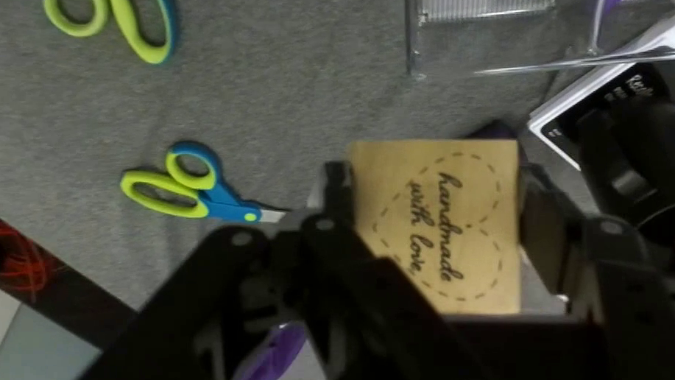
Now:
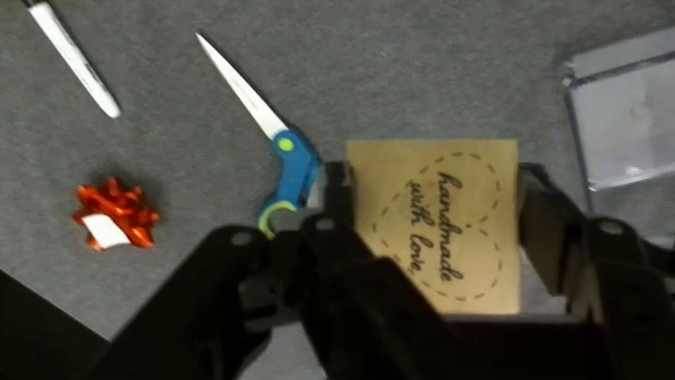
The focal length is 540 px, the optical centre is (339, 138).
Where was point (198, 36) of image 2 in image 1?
out of view
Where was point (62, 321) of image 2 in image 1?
out of view
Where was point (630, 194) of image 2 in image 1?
[459, 35]
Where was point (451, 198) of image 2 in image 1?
moved
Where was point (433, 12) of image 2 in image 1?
out of view
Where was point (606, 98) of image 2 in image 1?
out of view
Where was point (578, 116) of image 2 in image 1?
out of view
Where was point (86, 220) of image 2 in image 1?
out of view
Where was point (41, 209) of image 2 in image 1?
out of view
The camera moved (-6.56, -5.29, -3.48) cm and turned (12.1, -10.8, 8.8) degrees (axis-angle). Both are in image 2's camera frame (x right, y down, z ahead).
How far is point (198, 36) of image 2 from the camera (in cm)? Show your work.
Match in image 1: out of view, so can't triangulate
Estimated depth ≈ 36.1 cm
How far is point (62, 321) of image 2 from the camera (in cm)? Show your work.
Match in image 1: out of view, so can't triangulate
Estimated depth ≈ 105.0 cm
